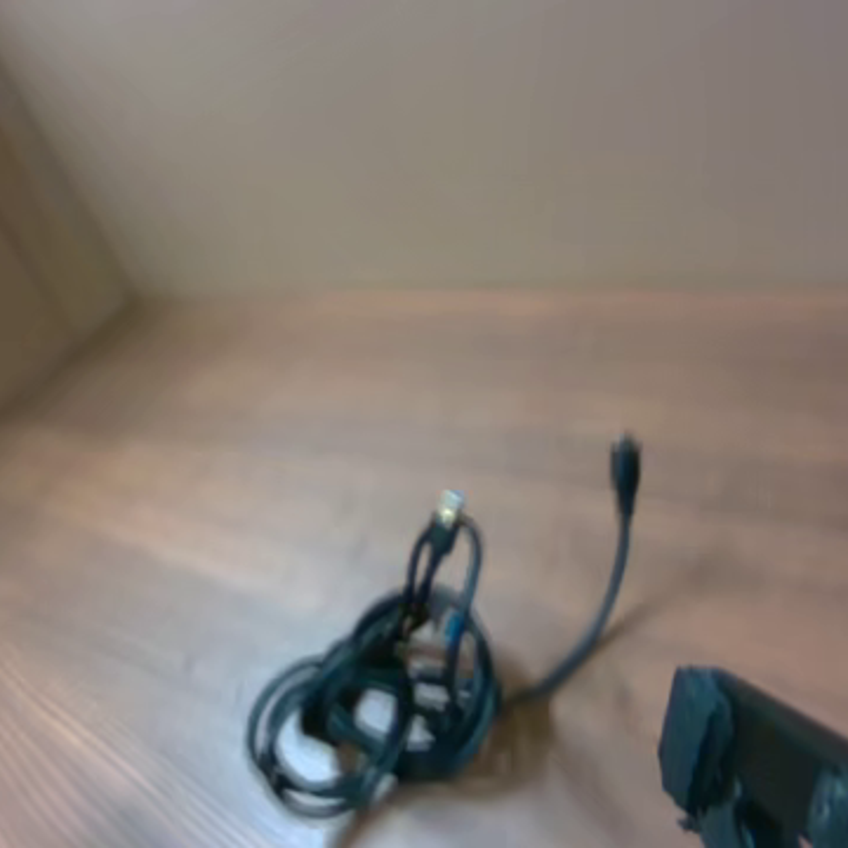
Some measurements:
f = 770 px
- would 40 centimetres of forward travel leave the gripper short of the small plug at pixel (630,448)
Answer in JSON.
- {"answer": false}
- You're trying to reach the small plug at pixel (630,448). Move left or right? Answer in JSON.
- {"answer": "right"}
